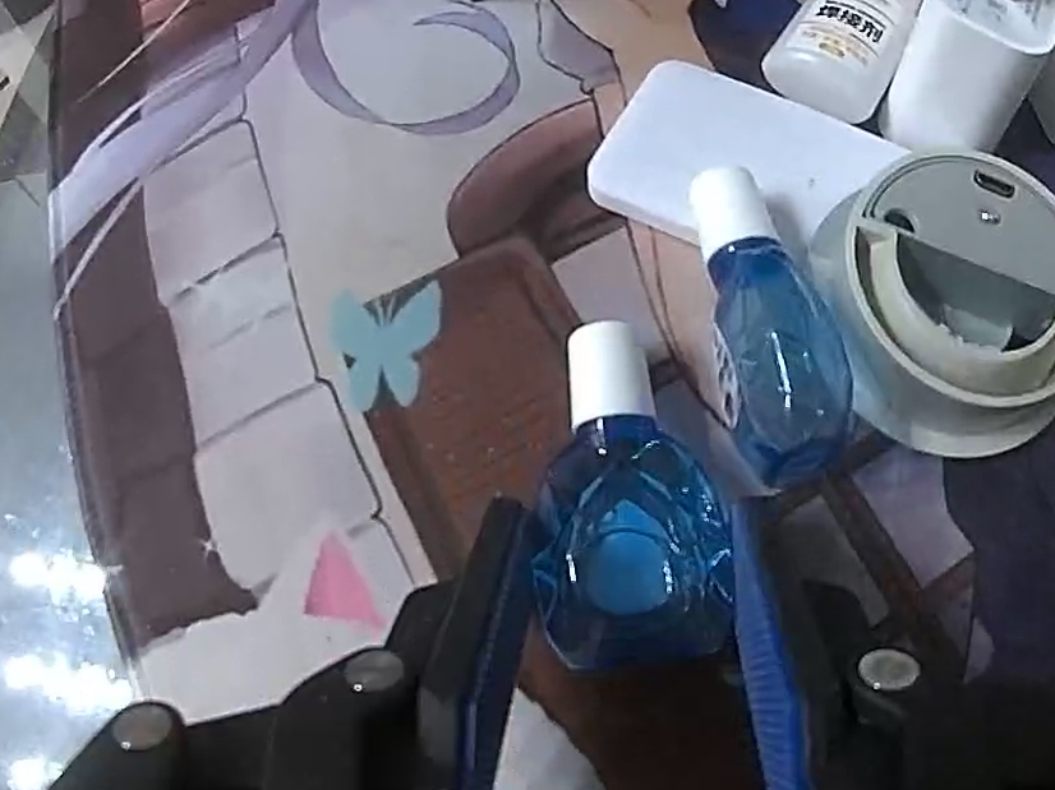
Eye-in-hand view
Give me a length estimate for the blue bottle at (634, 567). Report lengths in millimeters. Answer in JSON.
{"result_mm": 55}

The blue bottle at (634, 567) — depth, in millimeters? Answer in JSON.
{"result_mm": 112}

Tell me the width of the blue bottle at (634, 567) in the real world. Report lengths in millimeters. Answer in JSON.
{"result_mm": 27}

